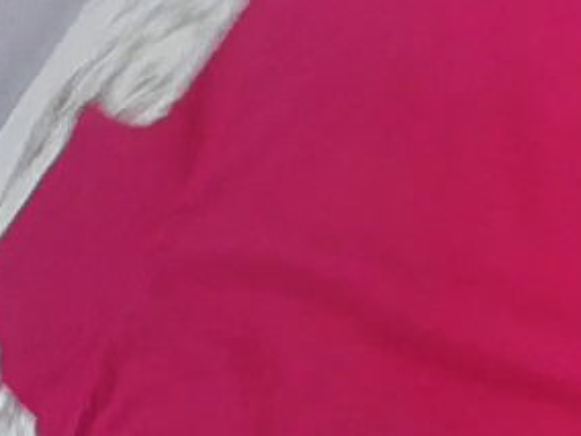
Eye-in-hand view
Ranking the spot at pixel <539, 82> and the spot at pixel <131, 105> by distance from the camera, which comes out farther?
the spot at pixel <131, 105>
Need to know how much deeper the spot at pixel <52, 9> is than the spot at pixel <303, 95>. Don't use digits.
twenty-one centimetres
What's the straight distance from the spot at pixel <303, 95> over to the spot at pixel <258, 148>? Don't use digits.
three centimetres
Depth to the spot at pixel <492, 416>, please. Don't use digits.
twenty-three centimetres
